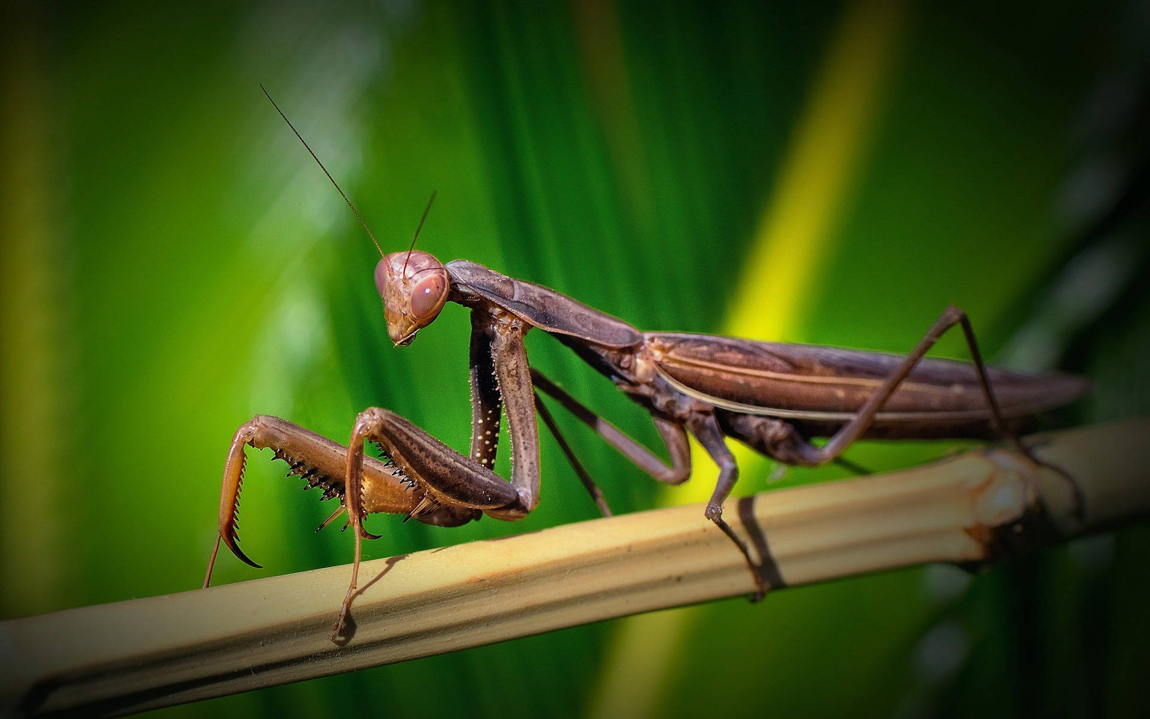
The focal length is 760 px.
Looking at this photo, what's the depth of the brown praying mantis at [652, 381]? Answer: 60 mm
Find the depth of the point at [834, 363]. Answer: 65 mm
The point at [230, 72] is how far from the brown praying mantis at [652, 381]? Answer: 36 mm
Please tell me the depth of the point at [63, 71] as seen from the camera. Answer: 44 mm
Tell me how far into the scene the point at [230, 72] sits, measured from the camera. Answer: 47 mm
